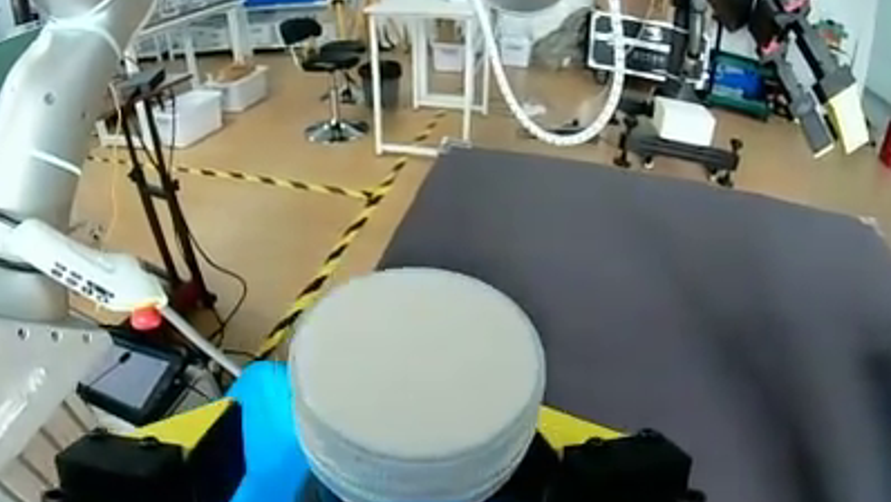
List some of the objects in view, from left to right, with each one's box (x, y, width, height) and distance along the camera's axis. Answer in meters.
- white plastic bin: [157, 90, 65, 58]; 2.555 m
- white plastic bin: [215, 67, 54, 47]; 2.916 m
- black stool: [280, 18, 89, 125]; 2.342 m
- white plastic bin: [432, 43, 34, 29]; 3.143 m
- white plastic bin: [499, 36, 34, 31]; 3.715 m

